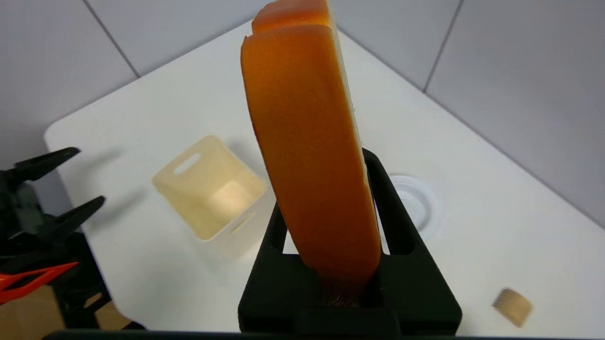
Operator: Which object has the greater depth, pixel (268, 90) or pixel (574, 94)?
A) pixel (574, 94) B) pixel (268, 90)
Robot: A
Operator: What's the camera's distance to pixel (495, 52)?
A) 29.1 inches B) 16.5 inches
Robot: B
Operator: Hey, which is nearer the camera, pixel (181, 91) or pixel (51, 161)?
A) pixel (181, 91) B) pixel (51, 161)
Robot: B
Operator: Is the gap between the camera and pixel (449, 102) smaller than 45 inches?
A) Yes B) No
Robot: A
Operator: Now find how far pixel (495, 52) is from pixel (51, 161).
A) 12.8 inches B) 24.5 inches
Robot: B
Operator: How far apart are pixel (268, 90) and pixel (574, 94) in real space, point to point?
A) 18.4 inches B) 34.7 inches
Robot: A
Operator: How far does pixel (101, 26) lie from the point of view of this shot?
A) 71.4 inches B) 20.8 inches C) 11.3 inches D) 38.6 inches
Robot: B
